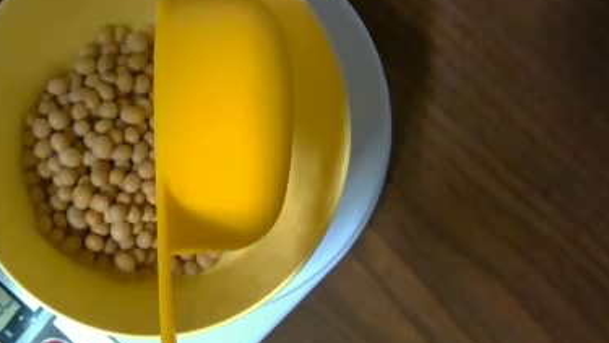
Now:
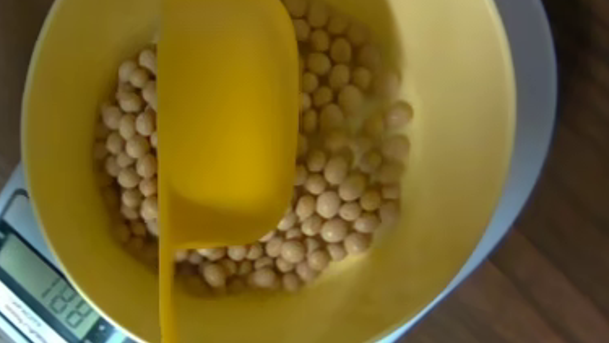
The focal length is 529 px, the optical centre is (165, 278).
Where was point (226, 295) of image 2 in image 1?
[136, 281]
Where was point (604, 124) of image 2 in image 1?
[435, 148]
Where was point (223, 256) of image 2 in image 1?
[133, 245]
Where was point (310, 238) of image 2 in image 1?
hidden
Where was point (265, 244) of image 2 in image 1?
hidden
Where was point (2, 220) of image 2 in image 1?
out of view
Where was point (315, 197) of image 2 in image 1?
hidden
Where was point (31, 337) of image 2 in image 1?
out of view
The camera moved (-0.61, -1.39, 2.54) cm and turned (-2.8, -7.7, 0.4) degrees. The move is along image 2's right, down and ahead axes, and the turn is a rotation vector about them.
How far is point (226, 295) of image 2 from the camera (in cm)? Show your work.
Match in image 1: (136, 281)
Lens distortion: small
Without the rotation = (136, 281) rotated by (2.8, 7.7, -0.4) degrees = (207, 255)
Disparity in y = 255 - 295 = -40 px
Pixels from centre = 255 - 278 = -23 px
Depth = (focal length * move down - pixels from centre * move ahead) / disparity = (529 * (-1.39) - (-23) * 2.54) / (-40) = (-735.31 - (-58.42)) / (-40) = -676.89 / (-40) = 16.9 cm
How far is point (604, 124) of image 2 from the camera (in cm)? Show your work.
Match in image 1: (435, 148)
Lens distortion: too large to triangulate
Estimated depth ~ 17.7 cm
